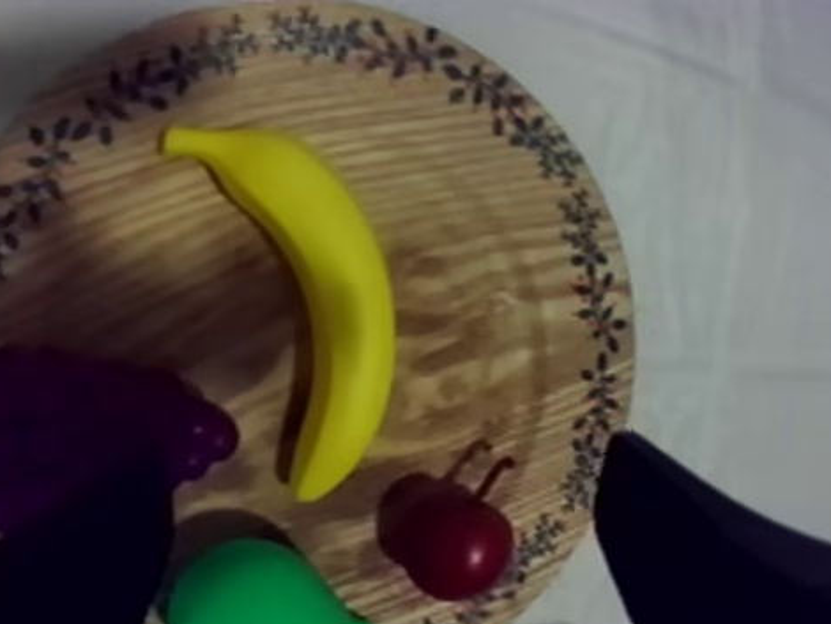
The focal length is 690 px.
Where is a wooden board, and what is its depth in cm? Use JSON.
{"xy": [101, 262], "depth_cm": 25.2}
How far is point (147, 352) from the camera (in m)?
0.265
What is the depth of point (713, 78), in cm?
34.4
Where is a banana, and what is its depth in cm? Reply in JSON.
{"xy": [274, 175], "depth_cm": 24.2}
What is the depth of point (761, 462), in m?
0.395
